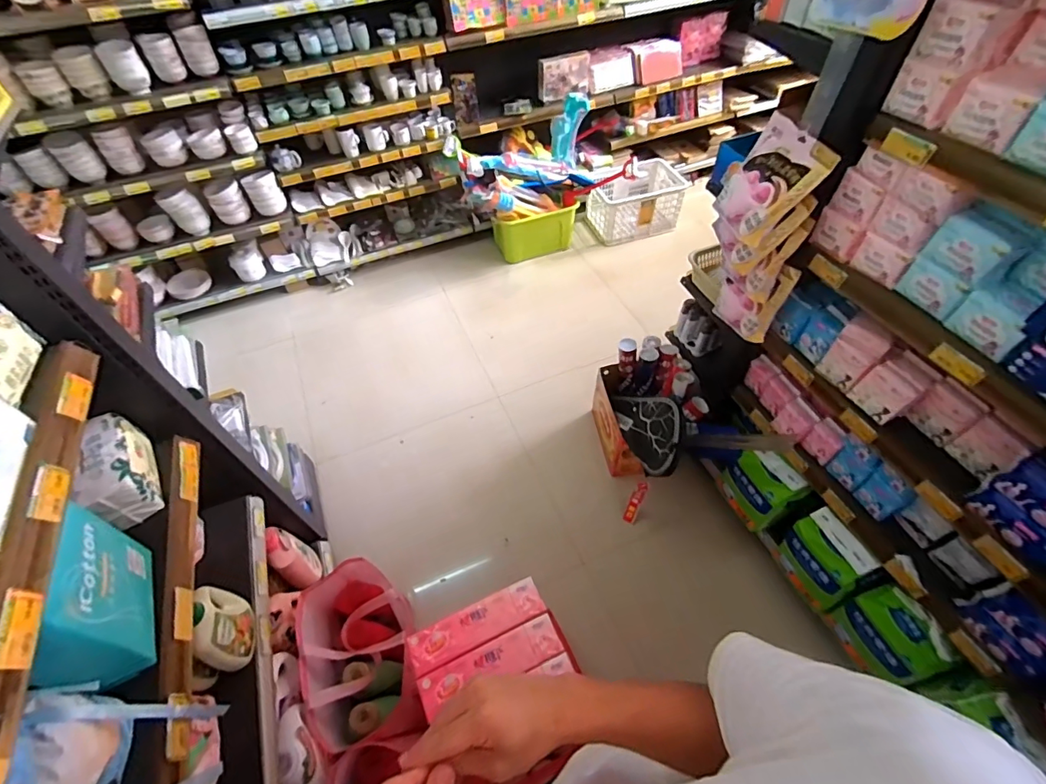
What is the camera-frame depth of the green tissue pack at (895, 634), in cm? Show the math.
Edges: (864, 590), (924, 681)
Physical size parallel to the image plane ~ 27.5 cm
Apparent size = sqrt((924 - 864)**2 + (681 - 590)**2) = 109 px
Focal length ~ 470 px
Depth = focal length * physical size / apparent size = 470 * 27.5 / 109 = 118.6 cm
